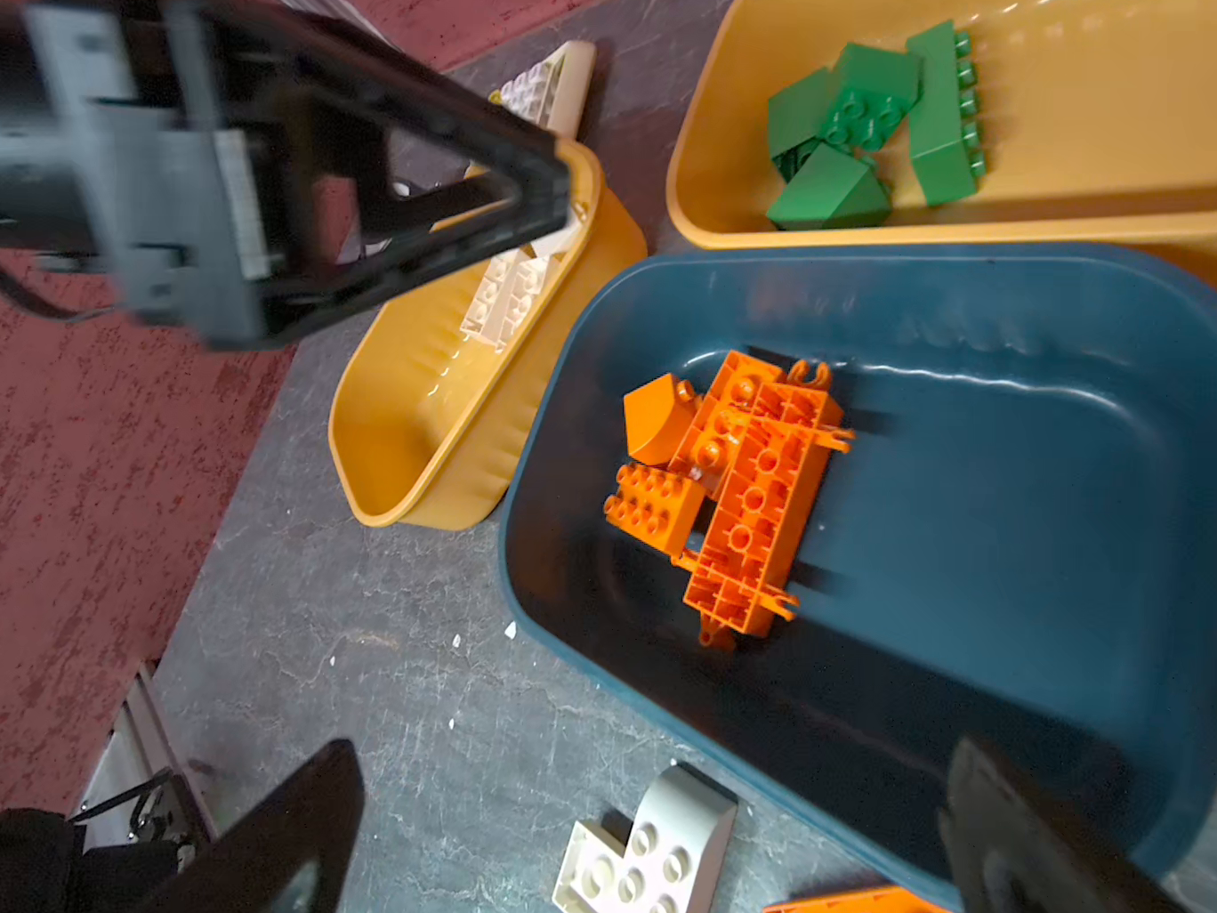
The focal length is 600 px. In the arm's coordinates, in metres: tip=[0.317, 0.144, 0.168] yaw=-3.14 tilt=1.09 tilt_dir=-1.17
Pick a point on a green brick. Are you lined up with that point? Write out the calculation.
Green brick: pixel (948, 159)
Going straight down, the gripper lands at: (891, 785)
Offset right in the picture ~ 0.064 m
Offset up in the picture ~ 0.208 m
Picture right, in the arm's axes = (cos(yaw), sin(yaw)) = (cos(-3.14), sin(-3.14)) = (-1.000, -0.002)
Picture up, in the arm's axes = (-sin(yaw), cos(yaw)) = (0.002, -1.000)
Move = offset right * picture right + offset up * picture up = 0.064 * (-1.000, -0.002) + 0.208 * (0.002, -1.000) = (-0.064, -0.208) m
New position = tip + move = (0.317, 0.144) + (-0.064, -0.208) = (0.253, -0.064) m
Distance to move = sqrt((-0.064)**2 + (-0.208)**2) = 0.218 m
Lined up (within 0.02 m)? 0.218 >= 0.02, so no
